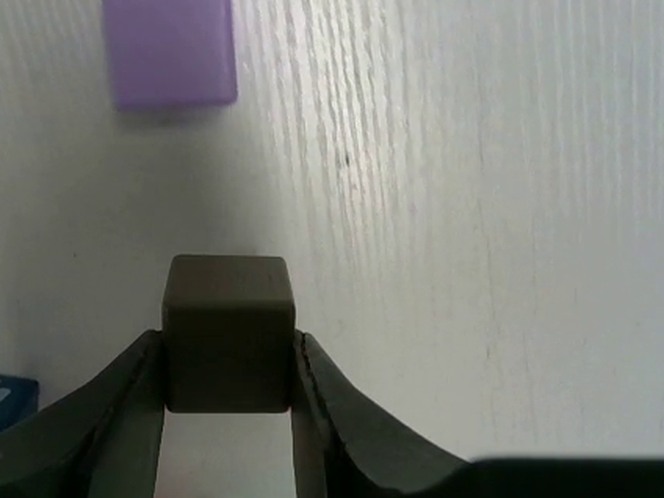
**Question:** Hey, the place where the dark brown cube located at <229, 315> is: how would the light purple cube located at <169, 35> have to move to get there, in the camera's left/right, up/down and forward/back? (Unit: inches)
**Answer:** 0.6 in to the right, 2.5 in down, 0.4 in back

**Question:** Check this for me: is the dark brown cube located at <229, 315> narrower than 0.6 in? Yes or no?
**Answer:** No

